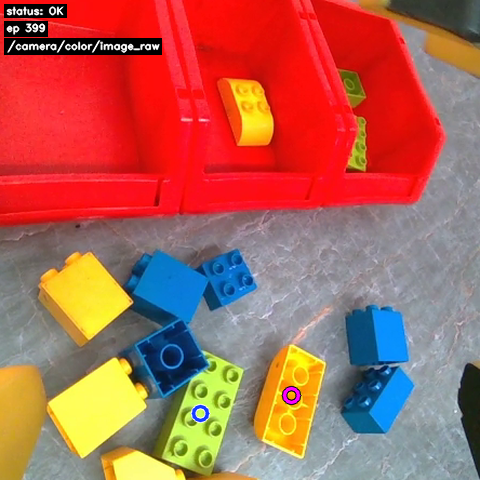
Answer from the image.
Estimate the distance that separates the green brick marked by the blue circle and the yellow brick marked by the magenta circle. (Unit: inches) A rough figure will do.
3
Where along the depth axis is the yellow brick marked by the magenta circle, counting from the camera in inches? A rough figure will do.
11
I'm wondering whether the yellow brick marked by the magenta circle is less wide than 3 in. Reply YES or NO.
YES
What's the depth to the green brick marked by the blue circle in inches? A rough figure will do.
10
